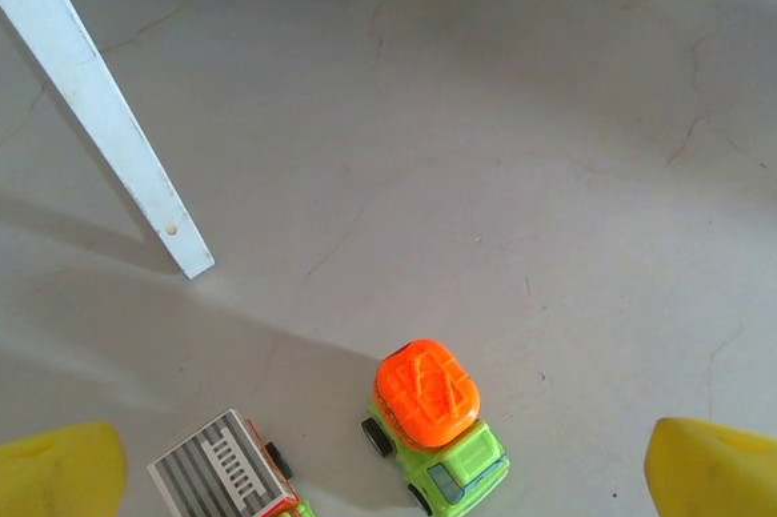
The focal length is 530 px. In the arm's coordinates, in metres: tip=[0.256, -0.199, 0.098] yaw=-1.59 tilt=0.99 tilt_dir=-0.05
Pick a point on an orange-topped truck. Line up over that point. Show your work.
Orange-topped truck: pixel (435, 428)
Where the gripper would land: (370, 497)
Offset right in the image ≈ 0.016 m
Offset up in the image ≈ 0.014 m
Image right, in the arm's axes = (cos(yaw), sin(yaw)) = (cos(-1.59), sin(-1.59)) = (-0.019, -1.000)
Image up, in the arm's axes = (-sin(yaw), cos(yaw)) = (1.000, -0.019)
Move = offset right × image right + offset up × image up = 0.016 × (-0.019, -1.000) + 0.014 × (1.000, -0.019) = (0.014, -0.016) m
Goal = tip + move = (0.256, -0.199) + (0.014, -0.016) = (0.270, -0.215) m
Length of the move = √(0.014² + (-0.016)²) = 0.021 m
Lined up before the move (within 0.02 m)? 0.021 ≥ 0.02, so no
